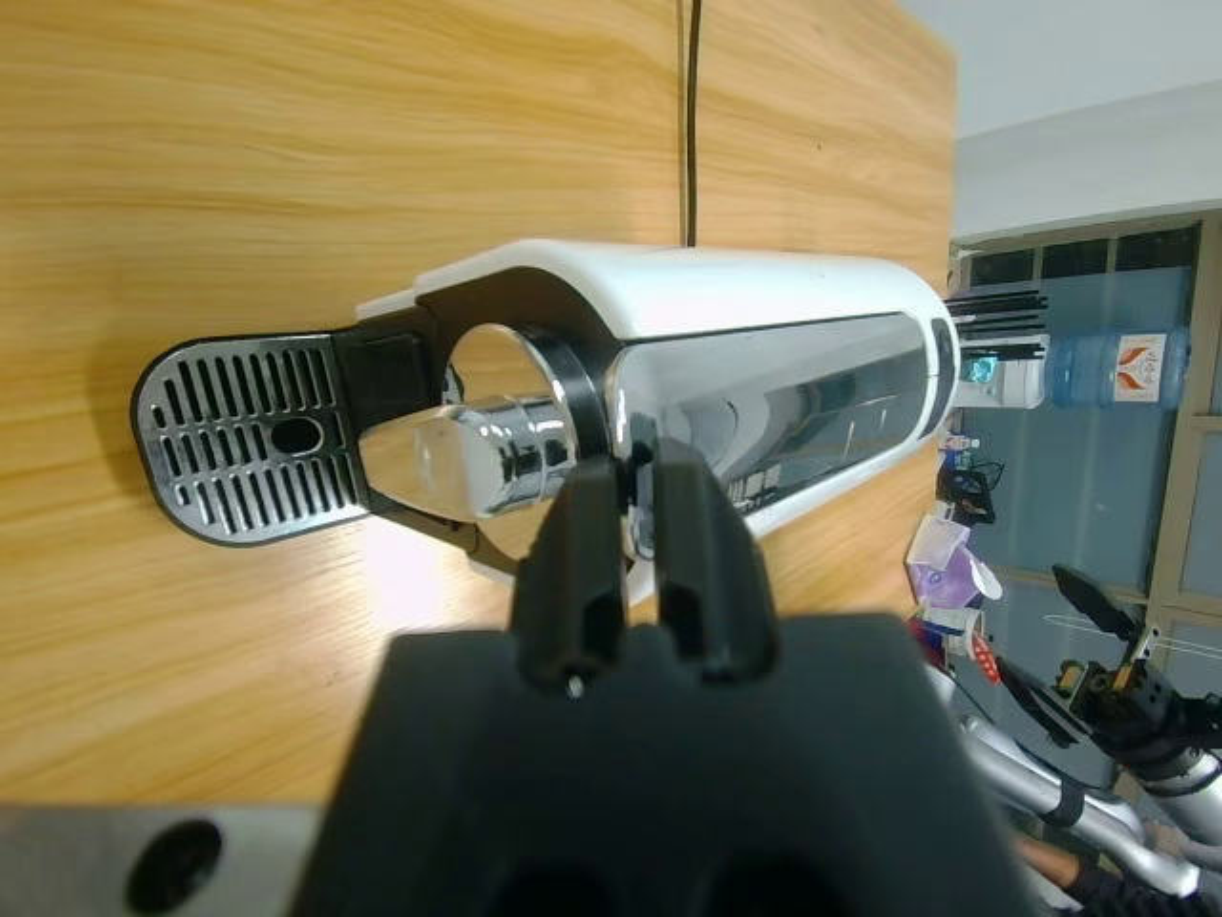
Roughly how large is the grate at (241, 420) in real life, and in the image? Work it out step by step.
Real size ≈ 8.2 cm
Endpoints: (222, 341), (270, 540)
Size in pixels = √((270 - 222)² + (540 - 341)²) = 205 px
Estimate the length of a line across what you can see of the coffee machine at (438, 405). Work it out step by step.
Real size ≈ 30.5 cm
Endpoints: (134, 393), (936, 426)
Size in pixels = √((936 - 134)² + (426 - 393)²) = 803 px
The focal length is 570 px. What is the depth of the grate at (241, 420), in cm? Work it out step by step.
Distance = focal length · real size / size in pixels = 570 · 8.2 / 205 = 22.8 cm
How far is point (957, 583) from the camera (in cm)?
83.3
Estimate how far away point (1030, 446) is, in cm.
231.7
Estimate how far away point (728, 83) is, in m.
0.44
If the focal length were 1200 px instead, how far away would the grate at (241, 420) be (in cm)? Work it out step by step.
Distance = focal length · real size / size in pixels = 1200 · 8.2 / 205 = 48.0 cm
